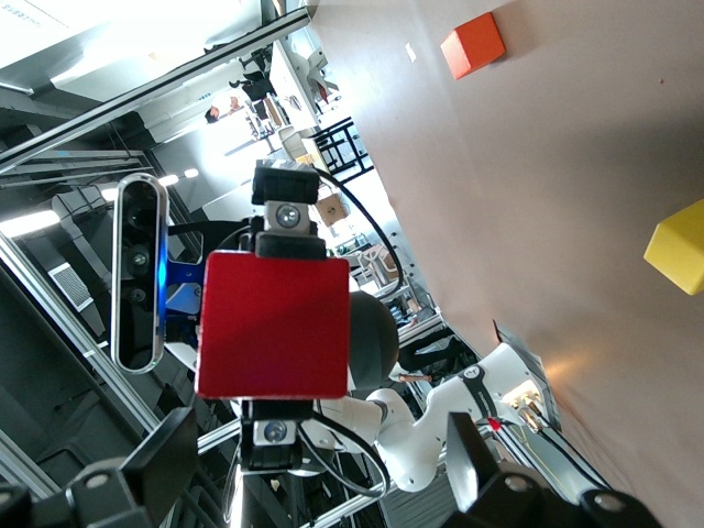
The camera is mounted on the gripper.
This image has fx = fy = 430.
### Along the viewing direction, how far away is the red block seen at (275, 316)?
0.14 m.

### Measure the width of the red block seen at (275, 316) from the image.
0.05 m.

